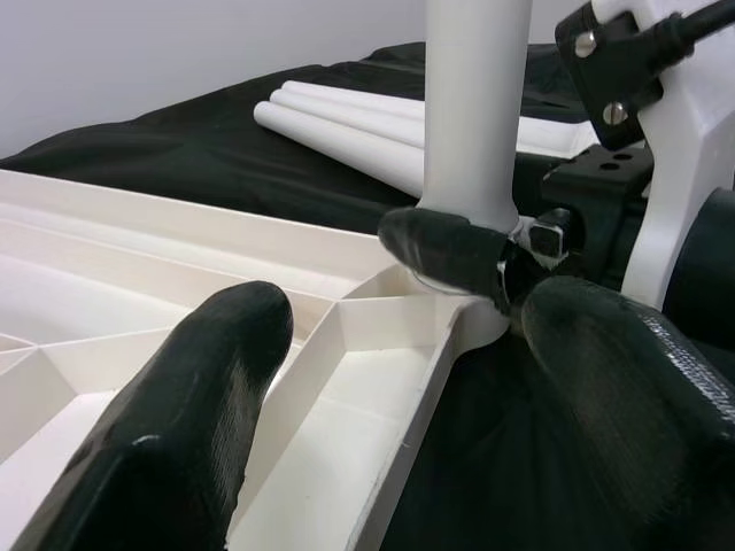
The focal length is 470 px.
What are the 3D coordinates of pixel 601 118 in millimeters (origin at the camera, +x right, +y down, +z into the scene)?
(61, -43, 127)

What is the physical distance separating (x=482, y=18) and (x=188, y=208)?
0.211 meters

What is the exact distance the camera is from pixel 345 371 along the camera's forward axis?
0.208 m

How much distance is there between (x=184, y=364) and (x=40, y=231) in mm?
317

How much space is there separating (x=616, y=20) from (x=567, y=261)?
0.215ft

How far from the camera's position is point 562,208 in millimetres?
140

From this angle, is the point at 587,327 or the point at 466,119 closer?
the point at 587,327

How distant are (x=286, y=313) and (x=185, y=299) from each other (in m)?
0.176

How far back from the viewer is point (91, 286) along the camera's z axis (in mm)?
288

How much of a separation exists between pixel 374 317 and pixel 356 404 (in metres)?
0.039

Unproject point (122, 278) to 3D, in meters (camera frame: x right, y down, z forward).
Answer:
(-0.155, 0.002, 0.276)

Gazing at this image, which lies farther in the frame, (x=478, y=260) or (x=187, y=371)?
(x=478, y=260)

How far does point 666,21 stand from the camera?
0.098 m

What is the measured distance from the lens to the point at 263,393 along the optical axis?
0.280 ft

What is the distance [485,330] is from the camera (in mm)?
206

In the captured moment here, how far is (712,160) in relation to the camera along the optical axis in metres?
0.116

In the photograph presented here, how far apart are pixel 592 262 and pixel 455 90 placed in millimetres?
70

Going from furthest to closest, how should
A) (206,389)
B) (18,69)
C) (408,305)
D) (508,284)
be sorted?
1. (18,69)
2. (408,305)
3. (508,284)
4. (206,389)

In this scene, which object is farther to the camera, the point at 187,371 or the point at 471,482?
the point at 471,482

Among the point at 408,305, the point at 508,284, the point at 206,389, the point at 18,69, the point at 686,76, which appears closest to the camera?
the point at 206,389

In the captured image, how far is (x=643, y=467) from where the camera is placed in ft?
0.213

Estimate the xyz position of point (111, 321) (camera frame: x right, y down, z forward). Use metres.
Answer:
(-0.150, 0.026, 0.257)

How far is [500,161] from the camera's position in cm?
16.1
